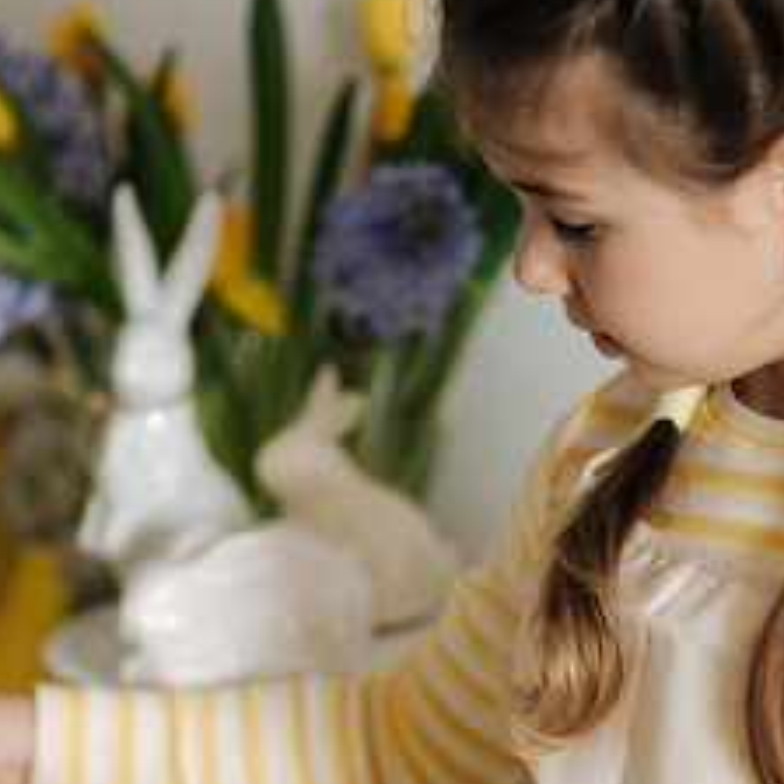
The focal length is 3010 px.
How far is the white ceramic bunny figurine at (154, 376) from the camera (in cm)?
145.6
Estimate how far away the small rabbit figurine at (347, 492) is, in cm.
151.6
